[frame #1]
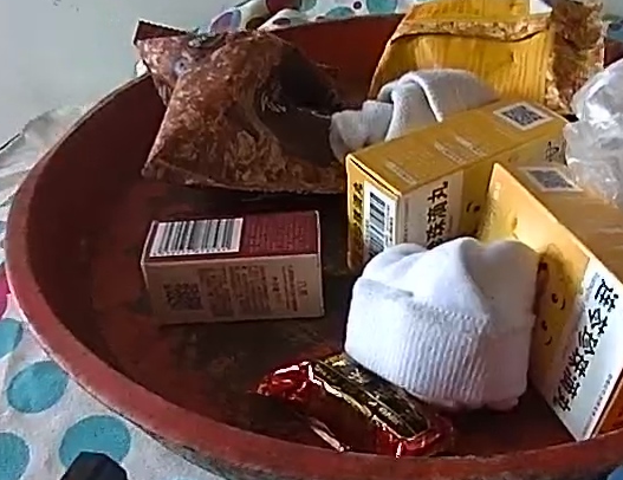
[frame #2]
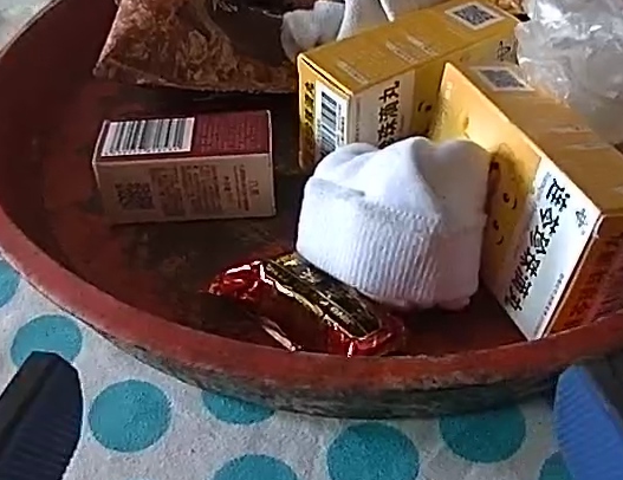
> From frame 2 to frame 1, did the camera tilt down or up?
Up
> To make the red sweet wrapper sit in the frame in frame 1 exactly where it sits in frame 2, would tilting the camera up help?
No
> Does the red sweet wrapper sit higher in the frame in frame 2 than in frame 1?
Yes
